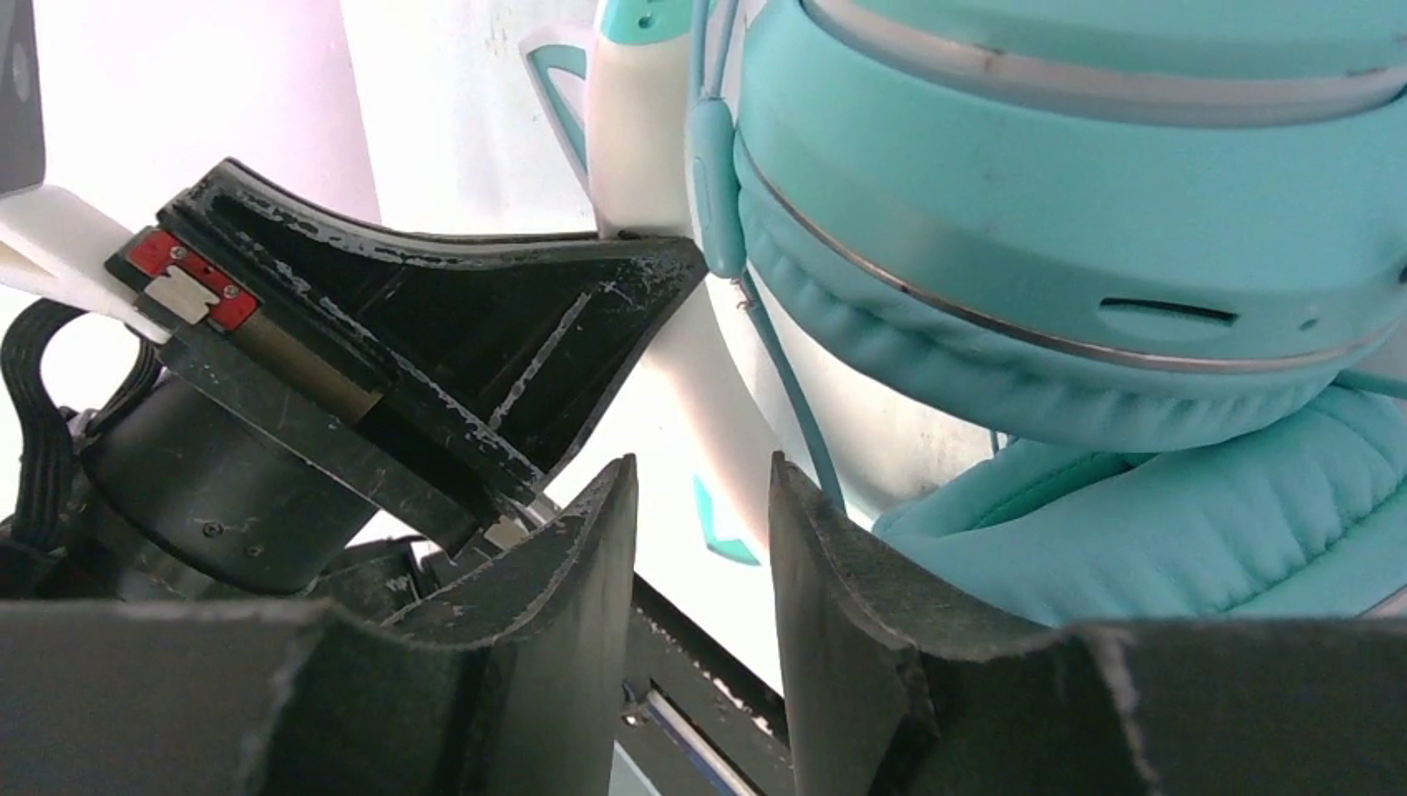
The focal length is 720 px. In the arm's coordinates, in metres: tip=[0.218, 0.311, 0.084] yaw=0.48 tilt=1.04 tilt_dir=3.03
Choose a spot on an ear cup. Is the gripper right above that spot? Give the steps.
Ear cup: pixel (1062, 398)
Spot straight below the gripper: (925, 401)
Error right in the picture ≈ 0.068 m
Error up in the picture ≈ 0.039 m
Picture right, in the arm's axes = (cos(yaw), sin(yaw)) = (cos(0.48), sin(0.48)) = (0.887, 0.462)
Picture up, in the arm's axes = (-sin(yaw), cos(yaw)) = (-0.462, 0.887)
Move = error right × picture right + error up × picture up = 0.068 × (0.887, 0.462) + 0.039 × (-0.462, 0.887) = (0.042, 0.066) m
Target = tip + move = (0.218, 0.311) + (0.042, 0.066) = (0.260, 0.377) m
Length of the move = √(0.042² + 0.066²) = 0.078 m
Lined up (within 0.02 m)? 0.078 ≥ 0.02, so no
